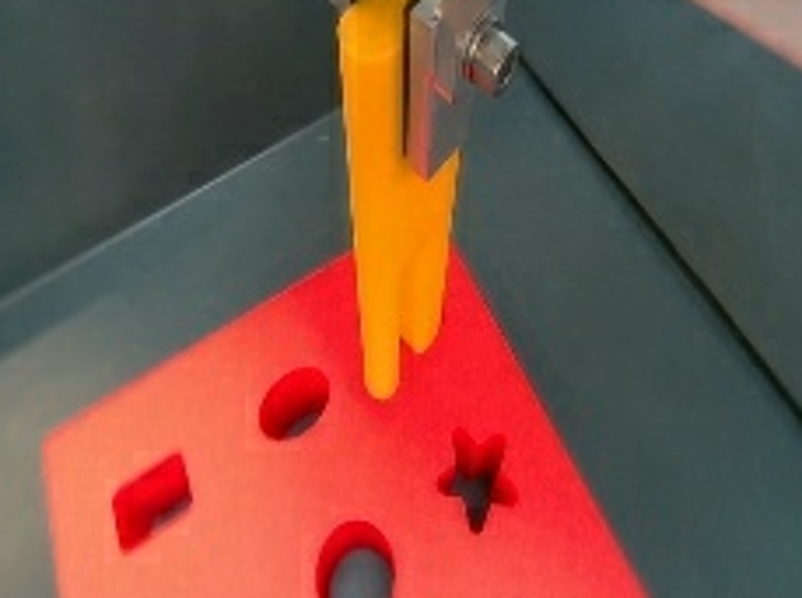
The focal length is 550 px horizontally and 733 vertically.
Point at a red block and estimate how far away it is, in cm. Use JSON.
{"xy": [204, 512], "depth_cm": 25.6}
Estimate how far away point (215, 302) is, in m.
0.362
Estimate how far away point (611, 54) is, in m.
0.389
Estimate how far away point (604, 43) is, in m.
0.393
